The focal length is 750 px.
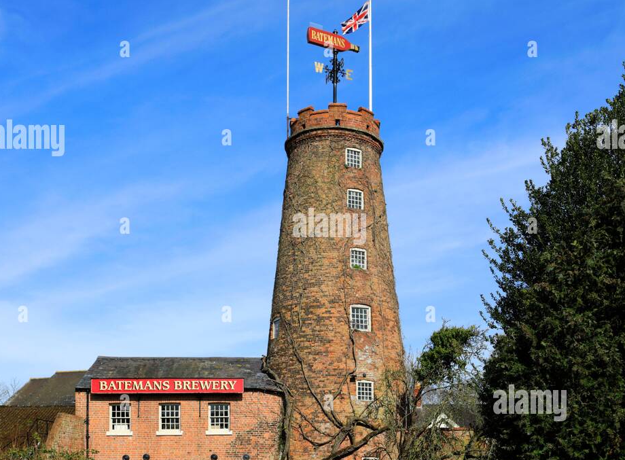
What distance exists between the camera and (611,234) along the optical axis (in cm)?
2008

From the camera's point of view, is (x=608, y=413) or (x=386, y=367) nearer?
(x=608, y=413)

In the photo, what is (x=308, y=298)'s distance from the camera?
34.7 meters

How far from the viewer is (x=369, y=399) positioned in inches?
1330

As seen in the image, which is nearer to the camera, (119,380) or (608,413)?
(608,413)

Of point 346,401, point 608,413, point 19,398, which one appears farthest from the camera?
point 19,398

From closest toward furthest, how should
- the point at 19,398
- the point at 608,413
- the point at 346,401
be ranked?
the point at 608,413 → the point at 346,401 → the point at 19,398

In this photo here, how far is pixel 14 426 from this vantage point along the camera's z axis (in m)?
36.8

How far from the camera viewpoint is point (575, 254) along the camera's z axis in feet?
63.7

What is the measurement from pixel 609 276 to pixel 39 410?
30.7 meters

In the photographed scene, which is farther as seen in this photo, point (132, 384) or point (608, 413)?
point (132, 384)

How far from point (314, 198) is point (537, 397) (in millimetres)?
19425

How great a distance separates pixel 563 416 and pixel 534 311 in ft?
9.85

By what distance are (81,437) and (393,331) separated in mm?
15071

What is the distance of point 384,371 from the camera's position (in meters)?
34.3

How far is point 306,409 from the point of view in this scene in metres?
33.7

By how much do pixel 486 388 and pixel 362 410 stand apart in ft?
42.7

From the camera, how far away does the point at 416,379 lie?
3470 cm

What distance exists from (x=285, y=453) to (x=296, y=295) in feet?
23.5

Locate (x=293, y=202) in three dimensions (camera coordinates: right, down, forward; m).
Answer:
(-0.90, -1.35, 36.70)

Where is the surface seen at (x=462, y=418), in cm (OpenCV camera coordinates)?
(775, 972, 3831)

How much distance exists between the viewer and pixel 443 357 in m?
35.1

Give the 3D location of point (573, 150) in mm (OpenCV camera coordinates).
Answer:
(8697, -2644, 25020)
